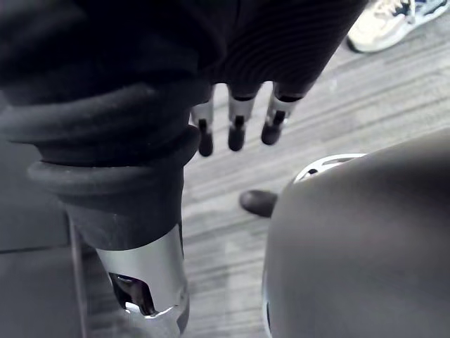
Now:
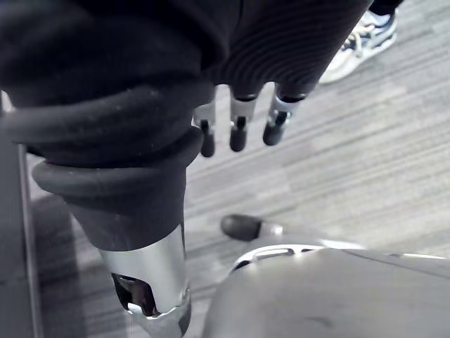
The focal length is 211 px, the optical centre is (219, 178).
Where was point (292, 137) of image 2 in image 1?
[333, 110]
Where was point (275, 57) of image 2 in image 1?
on the gripper
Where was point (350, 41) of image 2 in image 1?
[403, 5]
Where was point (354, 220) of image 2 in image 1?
hidden
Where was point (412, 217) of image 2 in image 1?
out of view
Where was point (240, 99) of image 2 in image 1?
on the gripper
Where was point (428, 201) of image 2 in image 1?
out of view
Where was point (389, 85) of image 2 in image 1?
[440, 55]
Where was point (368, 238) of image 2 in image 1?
hidden
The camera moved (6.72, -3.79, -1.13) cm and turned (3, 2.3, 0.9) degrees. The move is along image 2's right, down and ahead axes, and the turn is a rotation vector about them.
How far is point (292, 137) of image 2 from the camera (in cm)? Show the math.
Match in image 1: (333, 110)
Lens distortion: small
Corrected for the turn = (333, 110) rotated by (-3, -2.3, -0.9) degrees = (320, 122)
Shift in x = 320 - 292 = 28 px
Pixels from centre = 320 - 219 = 101 px
Depth = (focal length * move right - pixels from centre * move ahead) / shift = (211 * 6.72 - 101 * (-1.13)) / 28 = (1417.92 - (-114.13)) / 28 = 1532.05 / 28 = 54.7 cm
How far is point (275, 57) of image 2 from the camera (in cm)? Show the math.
Match in image 1: it moves with the camera, so can't triangulate
Depth by eye: about 7.5 cm
